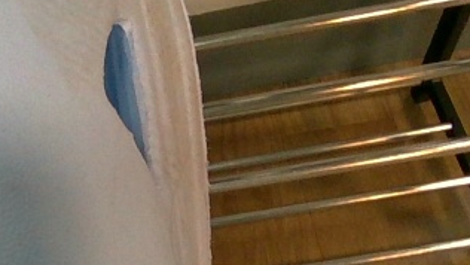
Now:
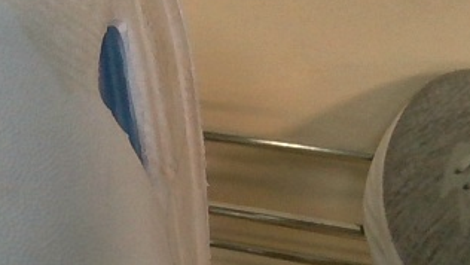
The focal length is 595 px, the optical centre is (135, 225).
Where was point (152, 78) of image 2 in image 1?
moved
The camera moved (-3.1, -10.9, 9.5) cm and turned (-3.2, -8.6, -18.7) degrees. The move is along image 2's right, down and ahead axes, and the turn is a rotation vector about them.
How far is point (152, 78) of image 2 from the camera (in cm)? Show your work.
Same point in image 1: it moved, so can't triangulate
Depth ≈ 10.0 cm
